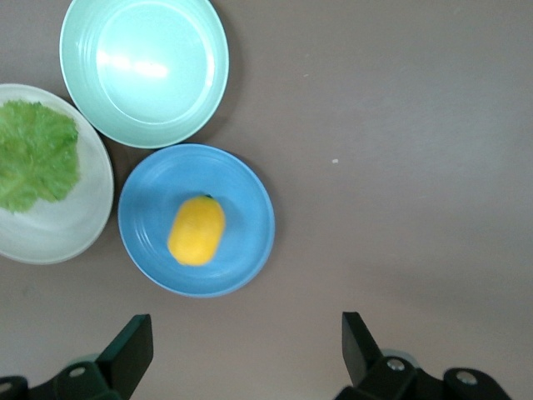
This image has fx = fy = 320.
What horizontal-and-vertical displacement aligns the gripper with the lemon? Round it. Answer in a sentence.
Translate 0.07 m to the left and 0.01 m up.
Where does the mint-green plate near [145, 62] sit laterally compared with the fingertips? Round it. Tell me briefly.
From here, 0.13 m to the left.
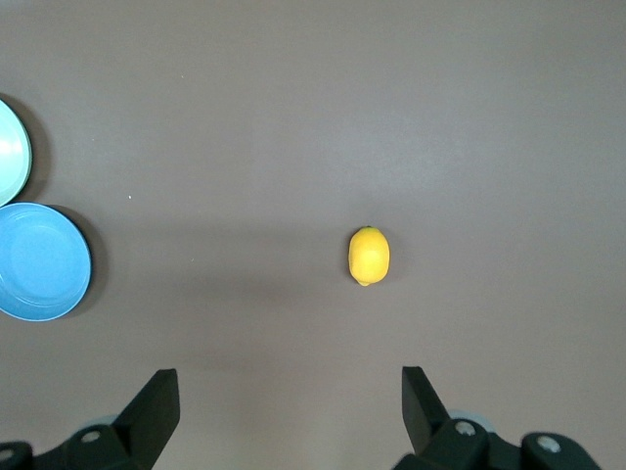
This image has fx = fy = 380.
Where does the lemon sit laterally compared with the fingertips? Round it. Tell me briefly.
From here, 0.09 m to the right.
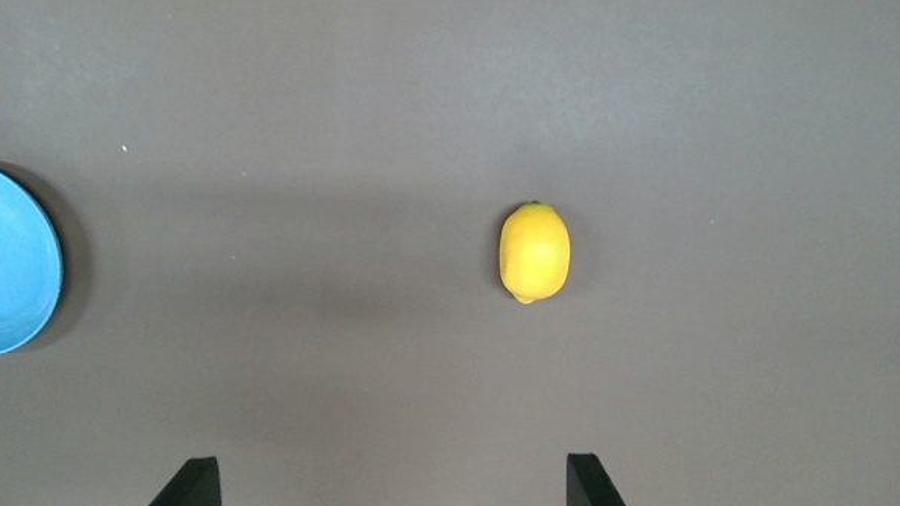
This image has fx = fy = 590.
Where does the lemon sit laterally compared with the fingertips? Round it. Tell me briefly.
From here, 0.10 m to the right.
